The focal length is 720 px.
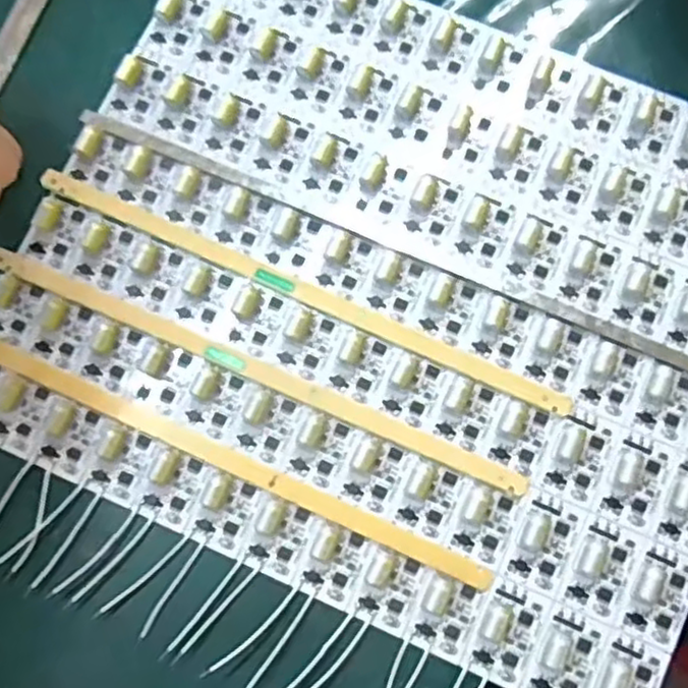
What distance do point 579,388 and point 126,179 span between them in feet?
0.666

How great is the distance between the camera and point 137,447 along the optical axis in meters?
0.280

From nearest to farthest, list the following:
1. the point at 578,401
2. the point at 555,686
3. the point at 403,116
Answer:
the point at 555,686, the point at 578,401, the point at 403,116

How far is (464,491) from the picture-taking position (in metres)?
0.264

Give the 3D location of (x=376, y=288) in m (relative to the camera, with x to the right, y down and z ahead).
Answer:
(0.013, -0.021, 0.287)

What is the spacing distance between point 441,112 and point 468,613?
0.663 feet

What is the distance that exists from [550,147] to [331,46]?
10.4 cm

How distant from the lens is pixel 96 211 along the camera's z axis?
0.305 m

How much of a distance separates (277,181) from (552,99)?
0.397ft

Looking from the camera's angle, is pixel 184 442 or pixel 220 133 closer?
pixel 184 442

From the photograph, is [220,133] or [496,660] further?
[220,133]

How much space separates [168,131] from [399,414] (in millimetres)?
154

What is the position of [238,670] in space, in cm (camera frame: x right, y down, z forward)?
(-3.7, 11.6, 25.1)

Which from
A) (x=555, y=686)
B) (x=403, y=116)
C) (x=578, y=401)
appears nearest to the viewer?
(x=555, y=686)

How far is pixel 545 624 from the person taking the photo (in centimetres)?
25.0

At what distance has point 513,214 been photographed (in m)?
0.292

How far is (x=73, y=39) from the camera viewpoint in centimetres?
33.4

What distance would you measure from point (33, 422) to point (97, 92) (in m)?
0.145

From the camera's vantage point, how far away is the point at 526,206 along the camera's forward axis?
0.292 m

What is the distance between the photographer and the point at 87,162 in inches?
12.25

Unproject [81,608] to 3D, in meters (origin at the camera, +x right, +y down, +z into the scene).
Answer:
(-0.096, 0.097, 0.263)

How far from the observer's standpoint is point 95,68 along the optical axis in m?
0.329

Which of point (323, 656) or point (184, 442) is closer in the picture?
point (323, 656)
